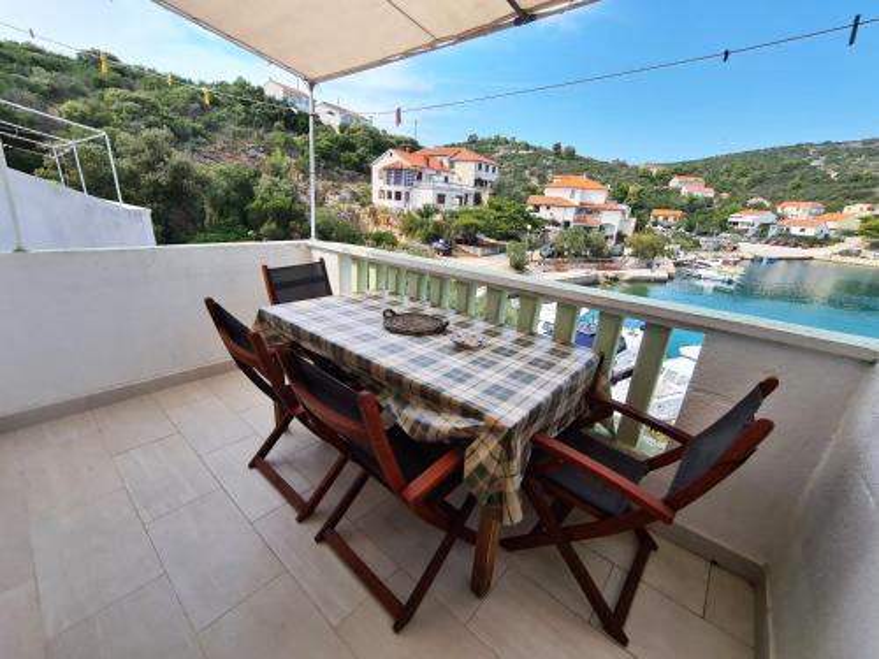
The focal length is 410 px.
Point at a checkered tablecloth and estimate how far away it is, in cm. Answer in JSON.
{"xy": [450, 382], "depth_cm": 130.1}
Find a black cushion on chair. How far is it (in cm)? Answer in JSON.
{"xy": [591, 482], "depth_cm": 137.3}
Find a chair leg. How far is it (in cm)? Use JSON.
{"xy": [577, 566], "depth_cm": 136.4}
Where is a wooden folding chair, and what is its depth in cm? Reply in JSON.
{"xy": [385, 468], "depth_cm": 110.4}
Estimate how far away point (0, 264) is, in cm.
187.1
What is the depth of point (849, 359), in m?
1.25
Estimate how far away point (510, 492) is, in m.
1.14
